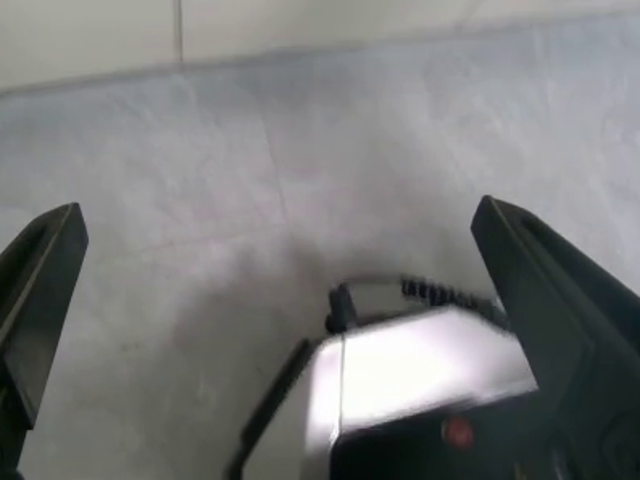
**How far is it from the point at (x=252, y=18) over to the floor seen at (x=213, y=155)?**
Roughly 0.218 m.

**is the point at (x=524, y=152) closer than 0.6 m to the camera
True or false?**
False.

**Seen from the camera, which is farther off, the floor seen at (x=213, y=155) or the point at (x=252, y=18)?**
The floor seen at (x=213, y=155).

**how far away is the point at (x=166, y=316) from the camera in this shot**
Roughly 0.697 m.

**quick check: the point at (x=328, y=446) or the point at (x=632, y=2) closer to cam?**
The point at (x=328, y=446).

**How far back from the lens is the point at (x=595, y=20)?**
Roughly 0.978 m.

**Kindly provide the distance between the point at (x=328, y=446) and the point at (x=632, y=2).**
Roughly 0.834 m.

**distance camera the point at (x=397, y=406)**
Roughly 0.511 m.

